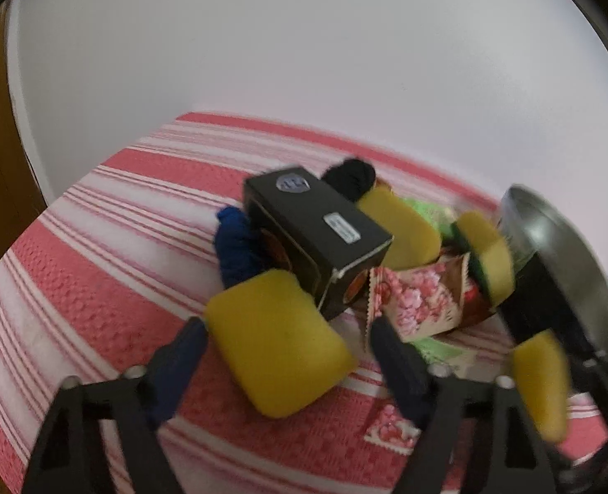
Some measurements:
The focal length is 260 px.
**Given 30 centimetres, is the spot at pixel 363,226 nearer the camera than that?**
Yes

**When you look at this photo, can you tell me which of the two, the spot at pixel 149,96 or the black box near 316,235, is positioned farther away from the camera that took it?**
The spot at pixel 149,96

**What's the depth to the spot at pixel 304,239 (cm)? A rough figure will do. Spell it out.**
Twelve centimetres

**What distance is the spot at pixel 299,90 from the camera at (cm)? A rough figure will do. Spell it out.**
Thirty-five centimetres

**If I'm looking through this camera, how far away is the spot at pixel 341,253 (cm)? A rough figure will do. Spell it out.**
Twelve centimetres

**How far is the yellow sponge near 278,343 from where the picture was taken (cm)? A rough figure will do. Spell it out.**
Eleven centimetres

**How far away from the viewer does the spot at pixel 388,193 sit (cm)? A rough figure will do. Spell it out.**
Eighteen centimetres

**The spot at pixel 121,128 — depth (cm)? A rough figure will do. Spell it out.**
Forty-two centimetres

